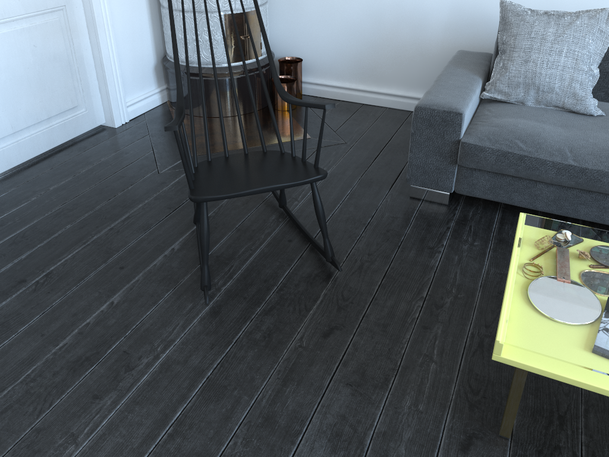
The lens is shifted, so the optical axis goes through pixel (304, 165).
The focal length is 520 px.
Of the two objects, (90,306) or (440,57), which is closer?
(90,306)

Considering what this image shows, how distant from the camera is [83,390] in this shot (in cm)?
157

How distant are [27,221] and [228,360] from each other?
129cm

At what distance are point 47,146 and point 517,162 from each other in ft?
8.14

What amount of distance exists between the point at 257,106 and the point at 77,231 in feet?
5.23

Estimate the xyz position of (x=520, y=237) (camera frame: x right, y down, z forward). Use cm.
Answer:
(469, 154, 1136)

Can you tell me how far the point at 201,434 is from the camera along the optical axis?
144 centimetres

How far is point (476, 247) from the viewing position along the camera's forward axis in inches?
86.1

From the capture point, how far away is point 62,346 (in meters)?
1.72

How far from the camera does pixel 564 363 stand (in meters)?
1.21

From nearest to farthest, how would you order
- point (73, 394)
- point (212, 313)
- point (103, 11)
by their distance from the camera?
1. point (73, 394)
2. point (212, 313)
3. point (103, 11)

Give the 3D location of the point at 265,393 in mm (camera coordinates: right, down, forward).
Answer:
(-116, 675, 1557)

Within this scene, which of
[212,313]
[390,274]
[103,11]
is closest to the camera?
[212,313]

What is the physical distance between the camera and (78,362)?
166 cm

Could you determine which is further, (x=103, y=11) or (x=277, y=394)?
(x=103, y=11)

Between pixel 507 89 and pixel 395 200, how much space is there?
30.4 inches

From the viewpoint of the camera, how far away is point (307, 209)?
8.07ft

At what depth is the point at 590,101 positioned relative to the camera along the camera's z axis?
242cm

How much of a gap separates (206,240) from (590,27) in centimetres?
201

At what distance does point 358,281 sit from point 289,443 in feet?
2.32

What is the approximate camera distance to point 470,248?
218 cm

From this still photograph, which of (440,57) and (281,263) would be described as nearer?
(281,263)

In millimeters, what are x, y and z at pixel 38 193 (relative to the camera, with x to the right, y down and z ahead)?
(-1324, 135, 2606)
